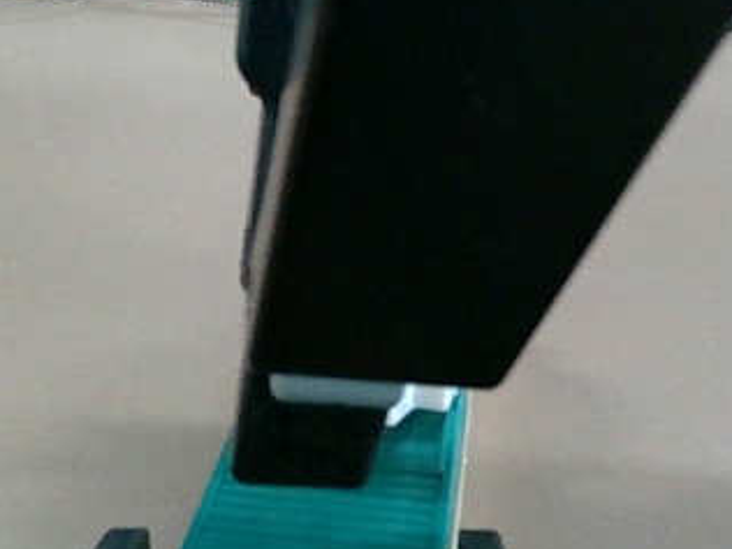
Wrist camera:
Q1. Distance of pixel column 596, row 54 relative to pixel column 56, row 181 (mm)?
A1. 311mm

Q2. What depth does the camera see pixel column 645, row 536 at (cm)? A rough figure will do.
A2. 18cm

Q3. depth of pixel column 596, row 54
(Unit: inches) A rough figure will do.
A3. 3in

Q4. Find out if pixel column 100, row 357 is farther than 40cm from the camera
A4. no

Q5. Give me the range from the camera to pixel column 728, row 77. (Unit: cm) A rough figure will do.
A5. 46cm

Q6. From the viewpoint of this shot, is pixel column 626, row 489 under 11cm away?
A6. no

